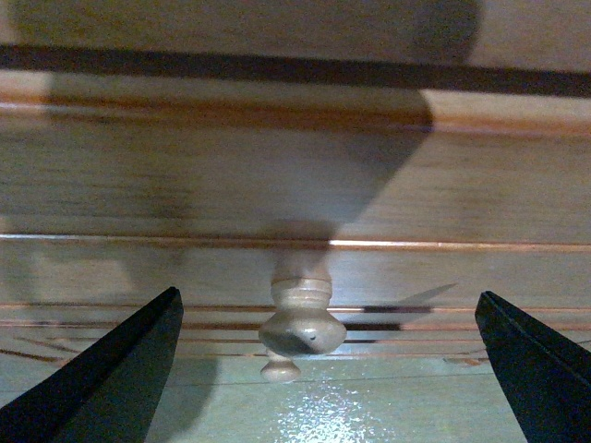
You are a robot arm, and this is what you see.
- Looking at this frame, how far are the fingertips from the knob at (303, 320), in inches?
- The gap is 0.4 inches.
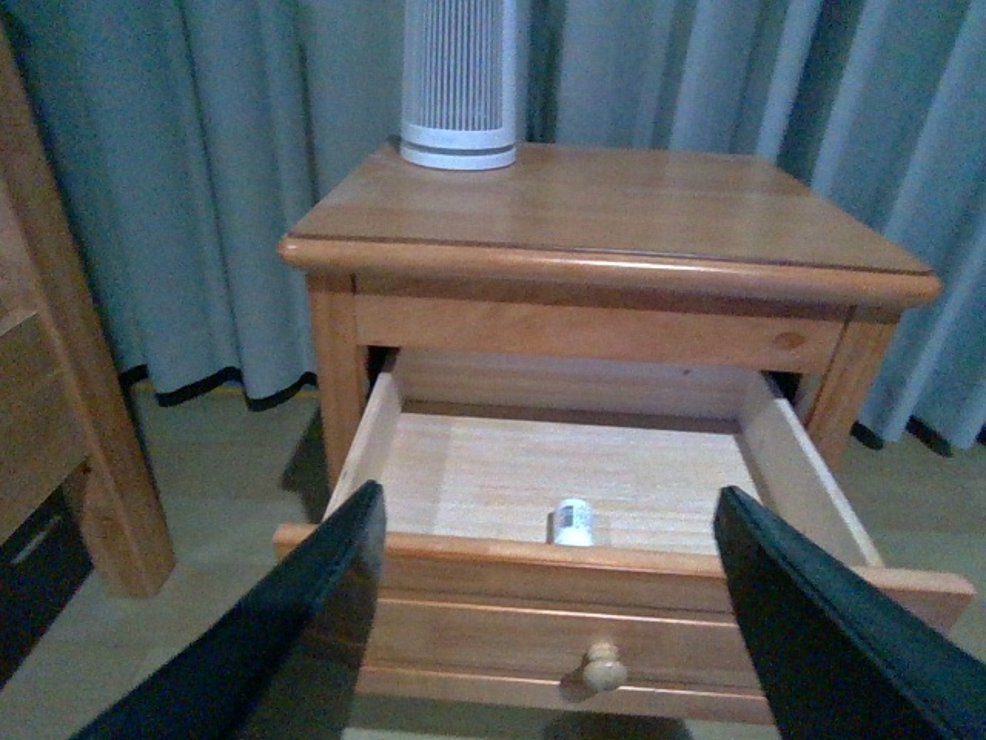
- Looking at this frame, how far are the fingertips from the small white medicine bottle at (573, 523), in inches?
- The gap is 13.7 inches.
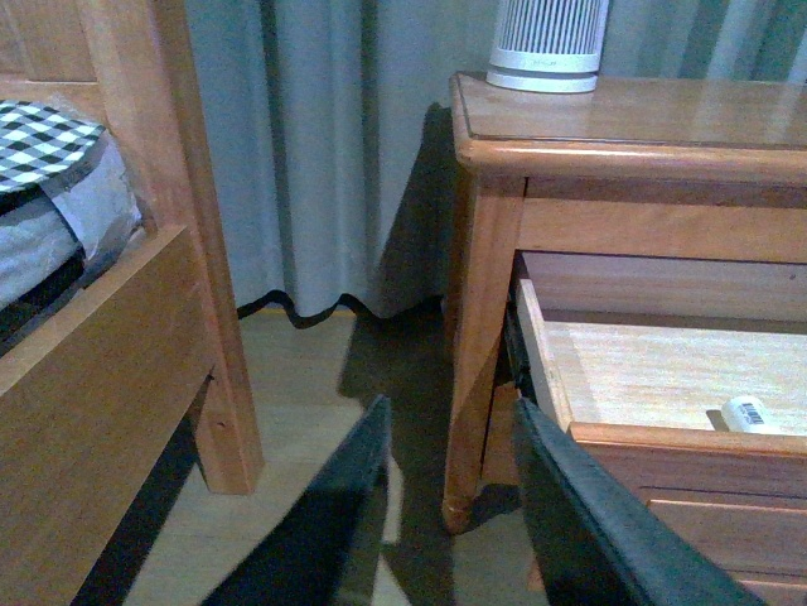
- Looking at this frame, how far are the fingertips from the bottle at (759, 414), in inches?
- The gap is 13.4 inches.
